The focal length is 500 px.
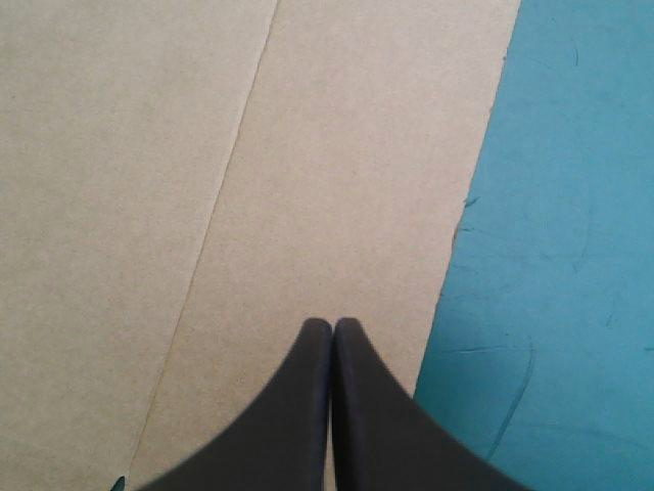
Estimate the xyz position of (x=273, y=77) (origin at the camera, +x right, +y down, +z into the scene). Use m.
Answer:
(-0.022, -0.061, 0.214)

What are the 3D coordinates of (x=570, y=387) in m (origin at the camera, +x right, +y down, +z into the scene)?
(0.090, 0.061, 0.188)

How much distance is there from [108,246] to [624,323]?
8.03 inches

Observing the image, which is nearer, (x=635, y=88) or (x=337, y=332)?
(x=337, y=332)

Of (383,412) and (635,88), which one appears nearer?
(383,412)

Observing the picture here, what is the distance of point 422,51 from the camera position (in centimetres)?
20.9

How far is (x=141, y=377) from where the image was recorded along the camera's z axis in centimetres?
20.4

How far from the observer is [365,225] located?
203mm

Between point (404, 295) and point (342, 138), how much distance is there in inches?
2.68

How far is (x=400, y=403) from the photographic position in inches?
3.25

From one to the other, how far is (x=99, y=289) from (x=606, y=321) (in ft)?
0.65

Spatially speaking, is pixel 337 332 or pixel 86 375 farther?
pixel 86 375

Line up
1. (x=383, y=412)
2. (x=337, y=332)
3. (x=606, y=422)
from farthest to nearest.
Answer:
(x=606, y=422) > (x=337, y=332) > (x=383, y=412)

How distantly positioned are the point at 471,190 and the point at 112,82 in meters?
0.16

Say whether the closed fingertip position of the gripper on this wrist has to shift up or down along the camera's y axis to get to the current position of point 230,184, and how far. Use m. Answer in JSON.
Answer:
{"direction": "up", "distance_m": 0.048}

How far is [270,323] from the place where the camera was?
0.20m

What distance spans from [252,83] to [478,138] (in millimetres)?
96

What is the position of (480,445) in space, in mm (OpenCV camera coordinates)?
(57, 83, 188)

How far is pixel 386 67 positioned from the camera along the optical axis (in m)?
0.21

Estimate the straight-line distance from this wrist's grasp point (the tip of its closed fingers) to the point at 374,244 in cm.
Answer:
8.4

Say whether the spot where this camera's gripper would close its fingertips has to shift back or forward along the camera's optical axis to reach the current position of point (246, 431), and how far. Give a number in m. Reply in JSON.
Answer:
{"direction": "back", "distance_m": 0.049}

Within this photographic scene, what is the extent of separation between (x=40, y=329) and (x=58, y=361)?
0.01 meters

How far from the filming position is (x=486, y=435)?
0.19m

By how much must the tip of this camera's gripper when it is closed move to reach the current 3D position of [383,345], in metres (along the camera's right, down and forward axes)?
(0.021, 0.016, 0.074)

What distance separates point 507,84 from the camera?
0.20 m

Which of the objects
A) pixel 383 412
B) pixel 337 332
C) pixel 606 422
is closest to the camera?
pixel 383 412

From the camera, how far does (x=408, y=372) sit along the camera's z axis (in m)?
0.19
